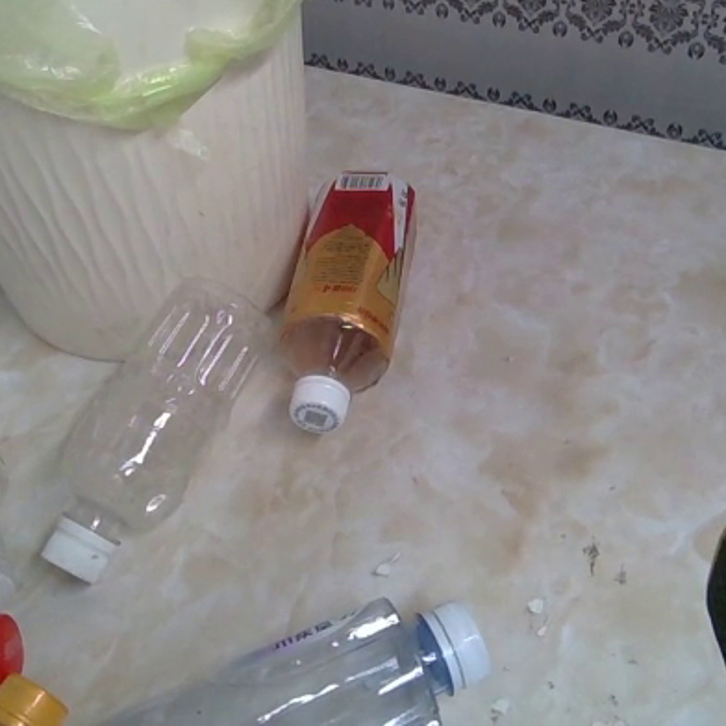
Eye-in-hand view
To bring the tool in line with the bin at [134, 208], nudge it left.
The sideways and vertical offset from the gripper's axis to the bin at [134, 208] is 111 mm left and 56 mm down.
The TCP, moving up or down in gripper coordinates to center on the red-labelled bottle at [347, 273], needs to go 104 mm down.
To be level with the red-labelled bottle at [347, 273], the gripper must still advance 309 mm.
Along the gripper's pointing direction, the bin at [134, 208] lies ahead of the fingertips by 285 mm.
